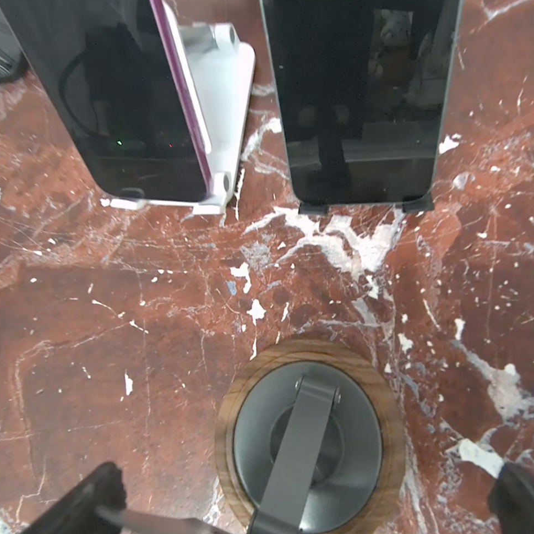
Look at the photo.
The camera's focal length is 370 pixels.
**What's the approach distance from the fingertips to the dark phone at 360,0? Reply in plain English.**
Estimated 0.095 meters.

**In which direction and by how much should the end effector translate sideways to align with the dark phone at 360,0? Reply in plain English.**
Around 0.022 meters to the right.

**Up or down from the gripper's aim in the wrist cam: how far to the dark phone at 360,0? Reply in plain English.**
Jog 0.107 meters up.

